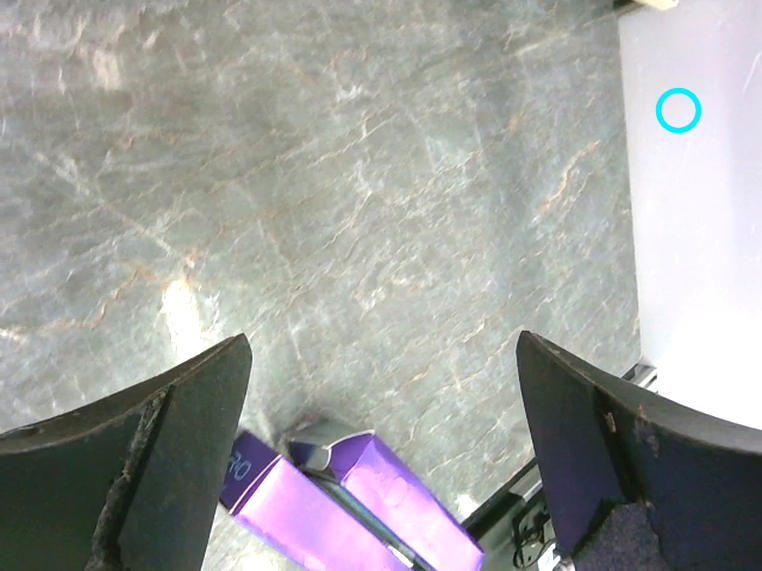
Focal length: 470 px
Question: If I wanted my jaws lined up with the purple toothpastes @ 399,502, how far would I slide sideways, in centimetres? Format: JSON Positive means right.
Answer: {"right_cm": 1.0}

